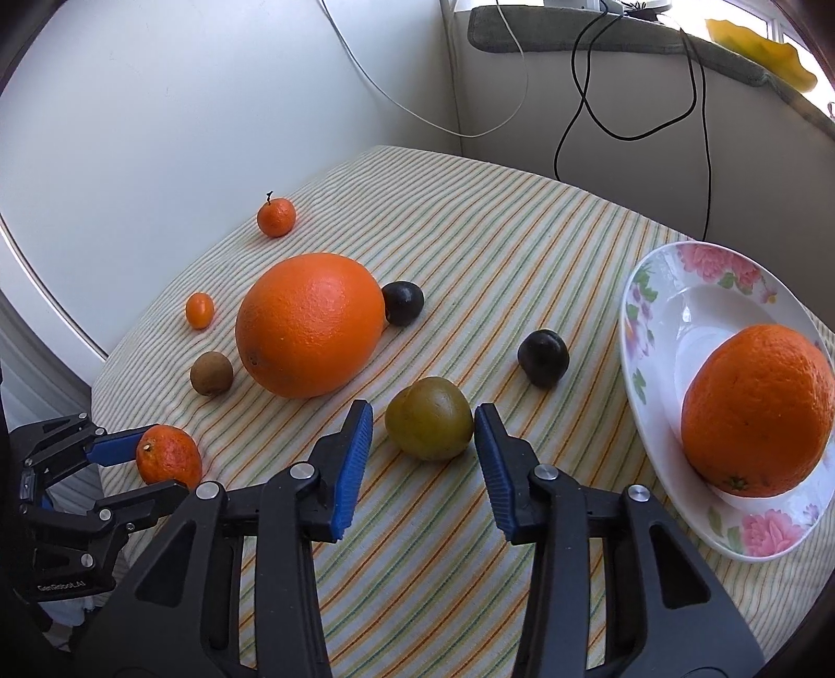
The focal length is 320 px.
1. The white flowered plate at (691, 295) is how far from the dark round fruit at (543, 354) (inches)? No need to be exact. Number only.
4
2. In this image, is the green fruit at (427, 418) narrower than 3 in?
Yes
